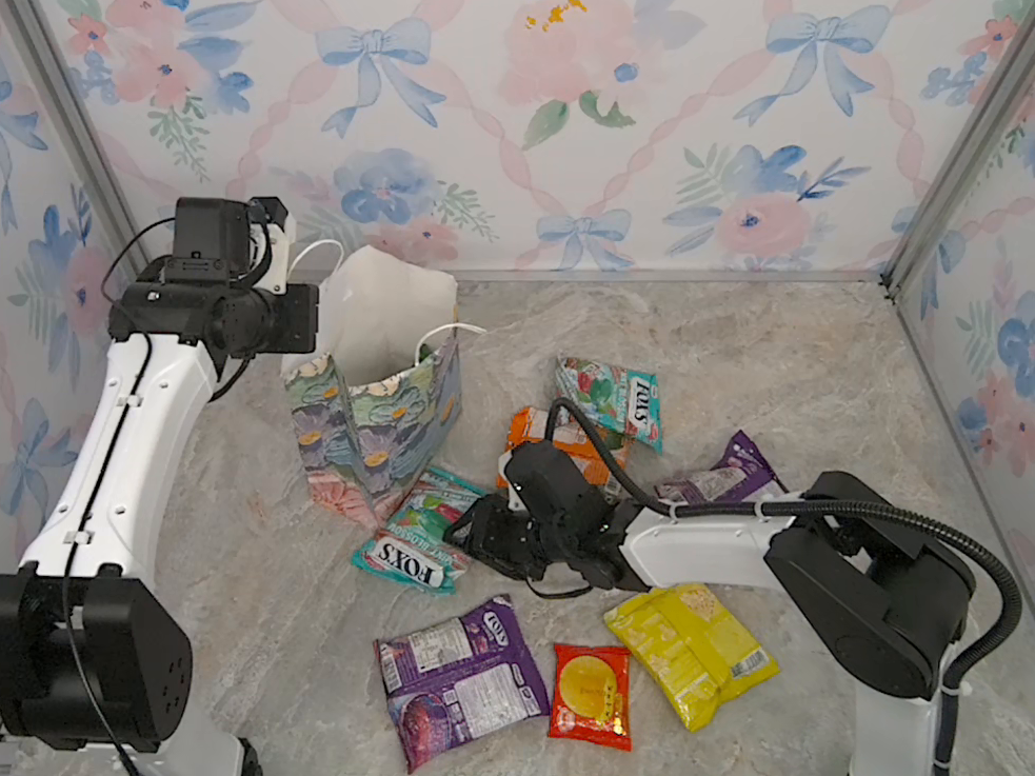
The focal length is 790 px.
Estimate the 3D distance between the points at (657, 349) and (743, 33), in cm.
43.2
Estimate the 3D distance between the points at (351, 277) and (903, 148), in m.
0.790
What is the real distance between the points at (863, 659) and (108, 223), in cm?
108.3
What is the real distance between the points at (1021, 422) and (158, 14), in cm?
118.4
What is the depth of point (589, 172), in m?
1.127
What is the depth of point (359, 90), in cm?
102.8
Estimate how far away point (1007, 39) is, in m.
0.971
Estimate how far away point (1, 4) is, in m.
0.892
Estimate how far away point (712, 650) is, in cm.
84.3
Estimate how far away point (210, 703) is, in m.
0.833
